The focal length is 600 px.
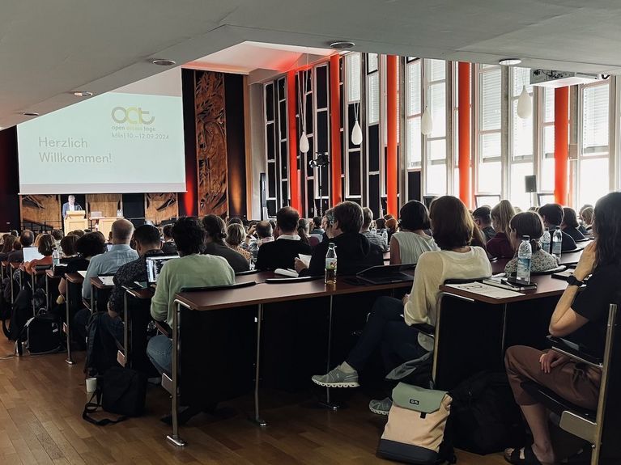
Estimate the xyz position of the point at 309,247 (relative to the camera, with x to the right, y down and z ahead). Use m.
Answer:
(-0.01, 0.11, 4.66)

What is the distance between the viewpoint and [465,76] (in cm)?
1108

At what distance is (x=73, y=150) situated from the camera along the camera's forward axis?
1403cm

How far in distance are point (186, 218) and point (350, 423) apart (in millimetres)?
1572

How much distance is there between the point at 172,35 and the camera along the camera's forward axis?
3.75 m

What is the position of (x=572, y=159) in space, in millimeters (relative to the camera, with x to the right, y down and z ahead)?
(4088, -1139, 9430)

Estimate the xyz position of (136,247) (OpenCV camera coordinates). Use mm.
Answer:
(-1229, 103, 4258)

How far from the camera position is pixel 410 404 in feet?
9.74

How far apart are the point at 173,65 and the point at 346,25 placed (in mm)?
1634

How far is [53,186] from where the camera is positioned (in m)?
13.9

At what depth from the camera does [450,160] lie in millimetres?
11586

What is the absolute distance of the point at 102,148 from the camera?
14422mm

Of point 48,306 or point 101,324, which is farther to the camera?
point 48,306

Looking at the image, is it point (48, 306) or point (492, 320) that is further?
point (48, 306)

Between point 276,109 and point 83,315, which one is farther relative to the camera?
point 276,109

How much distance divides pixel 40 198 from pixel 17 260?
928cm

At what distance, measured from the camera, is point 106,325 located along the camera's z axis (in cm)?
411

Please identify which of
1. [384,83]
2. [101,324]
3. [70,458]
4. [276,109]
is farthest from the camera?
[276,109]

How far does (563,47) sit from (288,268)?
8.40 ft

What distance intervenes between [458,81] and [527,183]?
2.96 metres

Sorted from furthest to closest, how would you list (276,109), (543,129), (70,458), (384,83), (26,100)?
1. (276,109)
2. (384,83)
3. (543,129)
4. (26,100)
5. (70,458)

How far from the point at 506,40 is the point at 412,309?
83.2 inches

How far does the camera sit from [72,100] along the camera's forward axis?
636 centimetres
